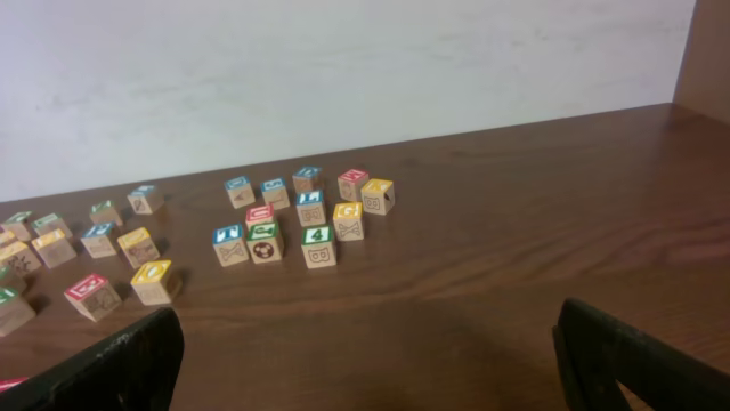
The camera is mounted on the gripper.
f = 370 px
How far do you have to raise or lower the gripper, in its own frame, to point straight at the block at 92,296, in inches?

down 5.9

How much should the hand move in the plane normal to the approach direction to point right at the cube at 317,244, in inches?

left 1.7 / down 4.6

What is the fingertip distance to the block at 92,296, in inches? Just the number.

14.0

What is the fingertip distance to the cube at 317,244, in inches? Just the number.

10.7

